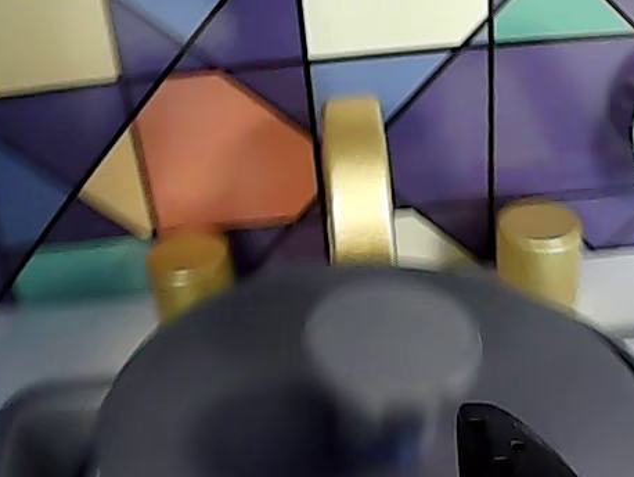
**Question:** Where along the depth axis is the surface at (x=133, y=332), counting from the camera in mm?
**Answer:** 332 millimetres.

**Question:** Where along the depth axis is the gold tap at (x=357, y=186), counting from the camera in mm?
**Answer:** 240 millimetres.

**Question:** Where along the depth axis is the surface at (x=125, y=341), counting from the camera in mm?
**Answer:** 328 millimetres.

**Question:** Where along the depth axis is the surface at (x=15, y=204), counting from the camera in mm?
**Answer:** 336 millimetres.

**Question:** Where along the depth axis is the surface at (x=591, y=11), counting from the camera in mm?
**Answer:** 296 millimetres.

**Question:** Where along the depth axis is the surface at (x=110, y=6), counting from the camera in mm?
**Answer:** 298 millimetres.

